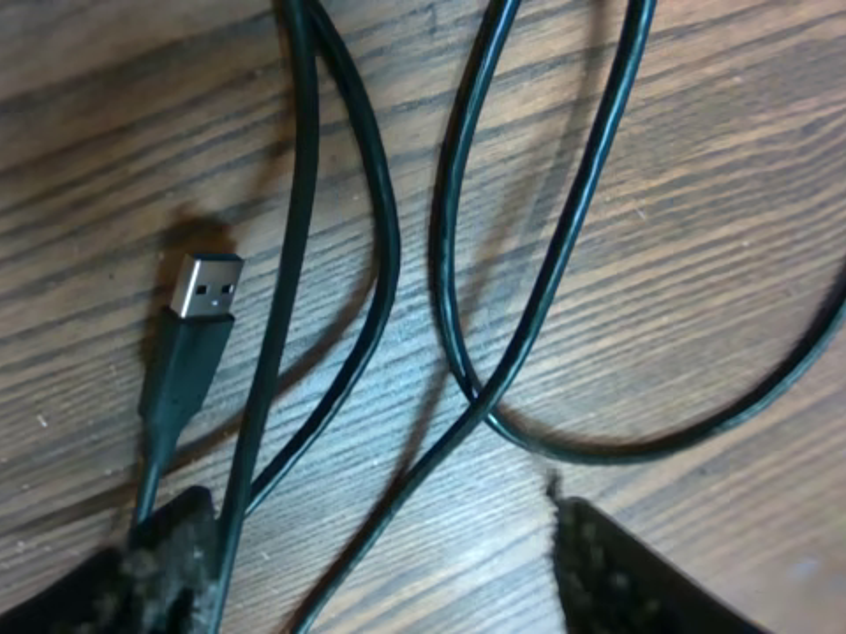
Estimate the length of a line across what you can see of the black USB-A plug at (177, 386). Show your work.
Real size ≈ 1.3 cm
Edge pixels: (146, 375), (205, 397)
Size in pixels = √((205 - 146)² + (397 - 375)²) = 63 px
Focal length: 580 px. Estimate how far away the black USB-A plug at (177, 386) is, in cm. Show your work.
Depth = focal length × real size / size in pixels = 580 × 1.3 / 63 = 12.0 cm
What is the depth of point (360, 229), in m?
0.12
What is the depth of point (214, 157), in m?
0.11
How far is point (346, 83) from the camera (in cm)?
10.6
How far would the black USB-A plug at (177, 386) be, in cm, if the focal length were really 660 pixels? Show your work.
Depth = focal length × real size / size in pixels = 660 × 1.3 / 63 = 13.6 cm
